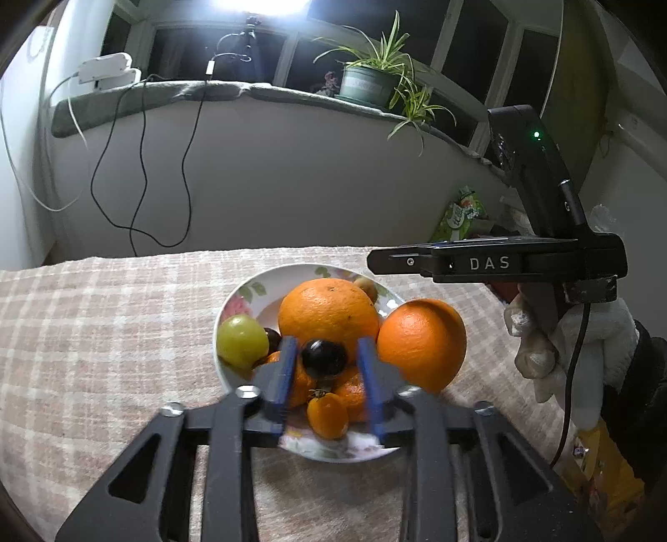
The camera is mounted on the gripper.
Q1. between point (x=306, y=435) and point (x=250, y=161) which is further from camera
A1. point (x=250, y=161)

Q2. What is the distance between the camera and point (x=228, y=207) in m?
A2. 0.528

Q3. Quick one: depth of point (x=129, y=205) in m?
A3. 0.390

